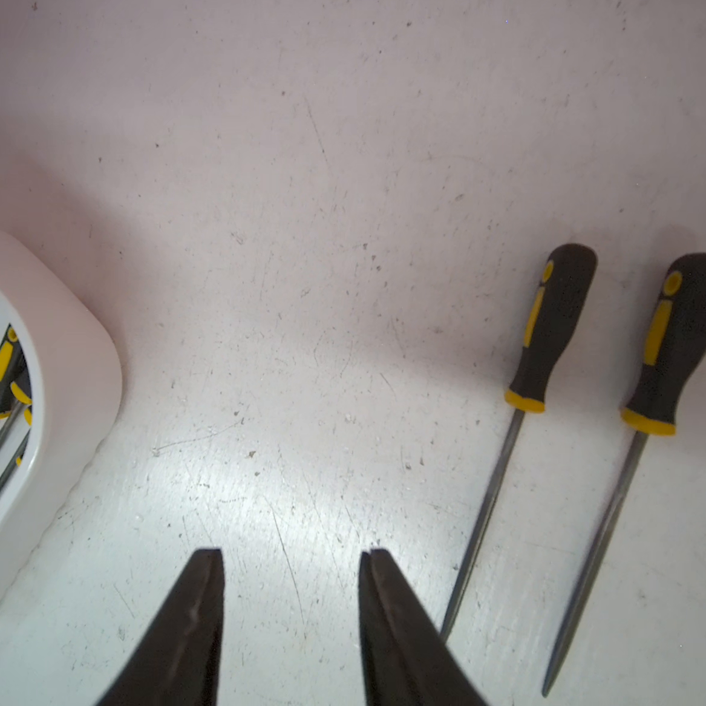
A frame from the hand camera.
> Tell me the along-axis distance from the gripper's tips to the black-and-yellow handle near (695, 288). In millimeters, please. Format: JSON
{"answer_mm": 72}
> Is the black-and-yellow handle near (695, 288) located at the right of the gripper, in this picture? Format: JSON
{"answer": true}
